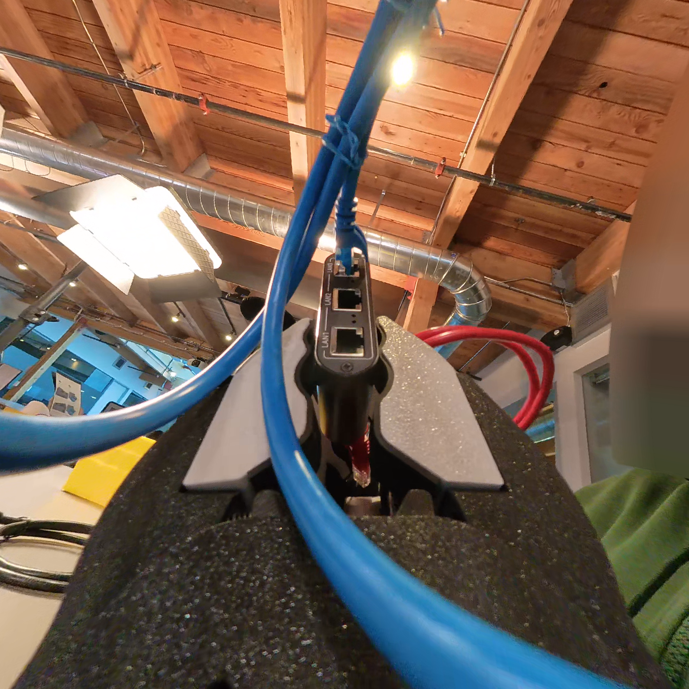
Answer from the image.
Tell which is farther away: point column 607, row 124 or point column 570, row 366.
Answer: point column 570, row 366
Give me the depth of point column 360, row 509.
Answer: 0.19 meters
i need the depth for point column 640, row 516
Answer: 0.25 meters
